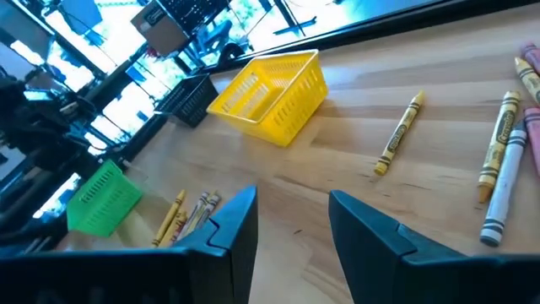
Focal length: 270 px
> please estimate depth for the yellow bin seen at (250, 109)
42.2 centimetres
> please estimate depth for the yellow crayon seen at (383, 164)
22.1 centimetres
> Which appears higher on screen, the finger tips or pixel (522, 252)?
the finger tips
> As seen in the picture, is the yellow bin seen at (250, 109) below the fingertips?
no
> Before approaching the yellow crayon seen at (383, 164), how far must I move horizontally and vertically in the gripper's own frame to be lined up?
right by 7.7 centimetres, down by 3.1 centimetres
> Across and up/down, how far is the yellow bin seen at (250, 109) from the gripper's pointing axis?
left by 4.9 centimetres, down by 3.1 centimetres
